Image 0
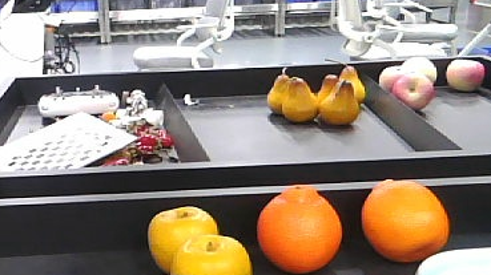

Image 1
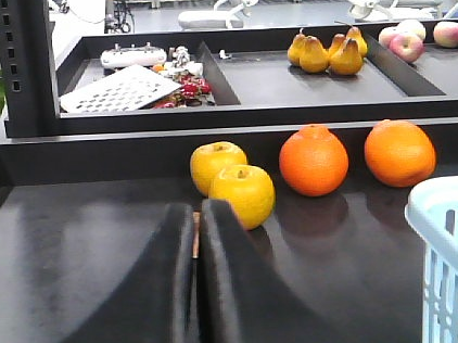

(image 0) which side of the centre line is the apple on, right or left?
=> right
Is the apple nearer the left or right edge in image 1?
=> right
